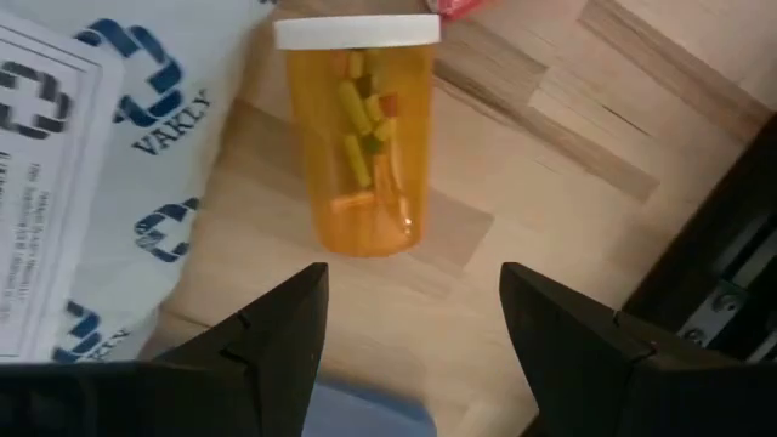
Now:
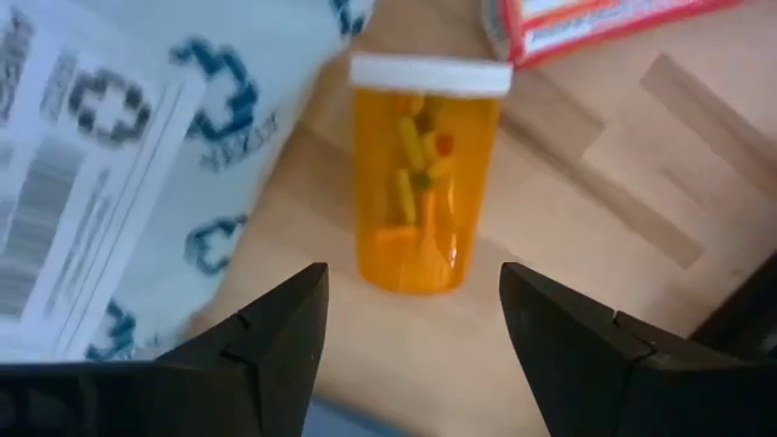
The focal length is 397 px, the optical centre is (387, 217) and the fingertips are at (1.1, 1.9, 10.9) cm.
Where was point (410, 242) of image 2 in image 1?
[367, 207]
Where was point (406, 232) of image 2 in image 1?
[361, 198]
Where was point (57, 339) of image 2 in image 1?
[20, 342]
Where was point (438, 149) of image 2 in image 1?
[383, 110]
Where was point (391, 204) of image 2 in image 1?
[342, 171]
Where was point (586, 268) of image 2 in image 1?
[548, 214]
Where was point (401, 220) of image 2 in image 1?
[354, 186]
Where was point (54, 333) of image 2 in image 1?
[15, 337]
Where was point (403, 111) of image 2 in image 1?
[342, 75]
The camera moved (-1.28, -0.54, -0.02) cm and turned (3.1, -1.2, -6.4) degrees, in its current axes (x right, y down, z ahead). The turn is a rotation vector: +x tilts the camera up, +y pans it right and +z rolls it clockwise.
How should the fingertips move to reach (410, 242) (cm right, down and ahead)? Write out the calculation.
Match in image 1: (367, 207)
Lens distortion: small
With the camera's turn undone = (367, 207) rotated by (-3.1, 1.2, 6.4) degrees = (375, 227)
Disparity in x = 375 - 410 = -35 px
Pixels from centre = 375 - 387 = -12 px
Depth = (focal length * move right - pixels from centre * move ahead) / disparity = (397 * (-1.28) - (-12) * (-0.02)) / (-35) = (-508.16 - 0.24) / (-35) = -508.4 / (-35) = 14.5 cm
Right of the camera = (x - centre x) * depth / focal length = (410 - 387) * 14.5 / 397 = 0.8 cm
Down from the camera = (y - centre y) * depth / focal length = (242 - 217) * 14.5 / 397 = 0.9 cm
Offset = (right, down, depth) - fingertips = (0.8, 0.9, 14.5) - (1.1, 1.9, 10.9) = (-0.3, -1.0, 3.6) cm
Would the fingertips close on that exact spot? no
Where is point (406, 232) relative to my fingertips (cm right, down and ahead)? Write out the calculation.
Match in image 1: (361, 198)
Lens distortion: small
With the camera's turn undone = (361, 198) rotated by (-3.1, 1.2, 6.4) degrees = (370, 217)
Disparity in x = 370 - 406 = -36 px
Pixels from centre = 370 - 387 = -17 px
Depth = (focal length * move right - pixels from centre * move ahead) / disparity = (397 * (-1.28) - (-17) * (-0.02)) / (-36) = (-508.16 - 0.34) / (-36) = -508.5 / (-36) = 14.1 cm
Right of the camera = (x - centre x) * depth / focal length = (406 - 387) * 14.1 / 397 = 0.7 cm
Down from the camera = (y - centre y) * depth / focal length = (232 - 217) * 14.1 / 397 = 0.5 cm
Offset = (right, down, depth) - fingertips = (0.7, 0.5, 14.1) - (1.1, 1.9, 10.9) = (-0.4, -1.4, 3.2) cm
Would the fingertips close on that exact spot? no
